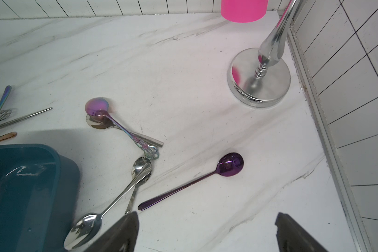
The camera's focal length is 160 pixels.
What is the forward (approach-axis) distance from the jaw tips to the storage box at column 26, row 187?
14.8 cm from the fingertips.

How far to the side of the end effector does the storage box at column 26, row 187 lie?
I'd say 33.1 cm left.

